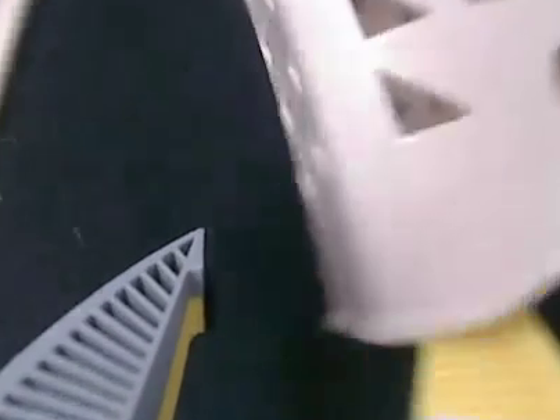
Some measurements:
### Distance of point (336, 348) from the lens?
16.2 cm

### For this image, determine the depth of point (4, 384).
8.8 cm

### How far is it from point (4, 384) over to point (210, 390)?
7.8 cm

### Estimate the distance between the camera and point (325, 318).
16.3 cm

### What is the depth value of point (97, 115)?
16.7 cm

### Give the depth of point (210, 390) relative to the camera.
16.1 cm

### Camera distance of point (193, 117)?
16.8 cm

